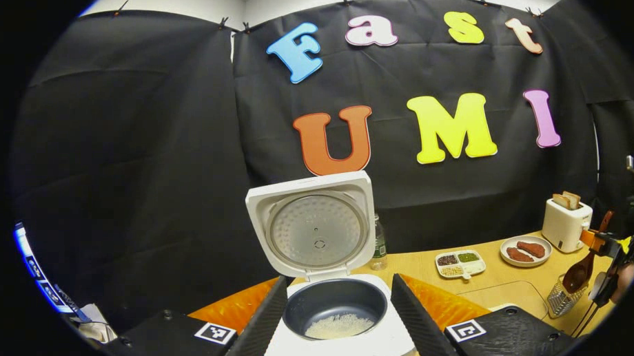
Distance of pixel (x=233, y=45) from the lens (m)? Answer in a sentence.
Relative to the camera, pixel (x=233, y=45) sits at a depth of 0.866 metres.
Checking: how far is pixel (x=361, y=226) from pixel (x=220, y=214) (m)? Answer in a sentence.
Pixel (x=361, y=226) and pixel (x=220, y=214) are 0.595 metres apart.
I'm wondering how far pixel (x=379, y=29) is from pixel (x=466, y=97). Report lengths in m. Answer in a sentence.
In the real scene, pixel (x=466, y=97) and pixel (x=379, y=29) are separated by 0.475 metres, point to point.
Not the pixel distance, the real one: how far is pixel (x=187, y=67) from pixel (x=381, y=289) (m)? Answer in a sentence.
Measured point to point, pixel (x=187, y=67) and pixel (x=381, y=289) are 1.034 metres apart.
Pixel (x=361, y=226) is how far from the camera (m)? Answer in a sentence.
In this image, the depth of pixel (x=361, y=226) is roughly 0.388 metres.
